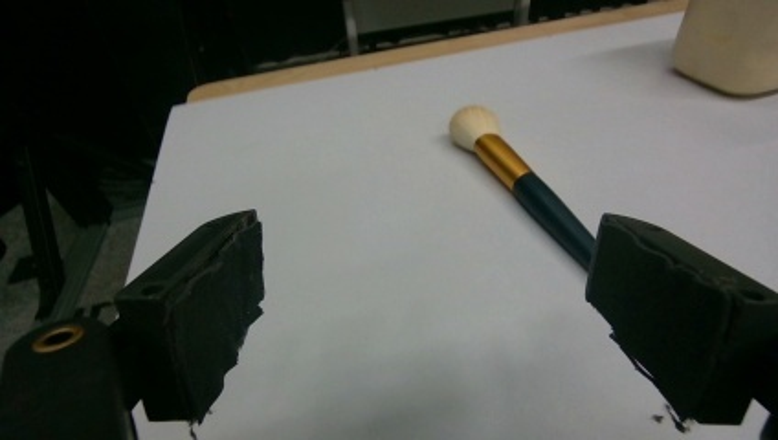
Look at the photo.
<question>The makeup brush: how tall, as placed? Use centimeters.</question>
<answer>2.5 centimeters.</answer>
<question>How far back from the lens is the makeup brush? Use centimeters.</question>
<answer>26.8 centimeters.</answer>
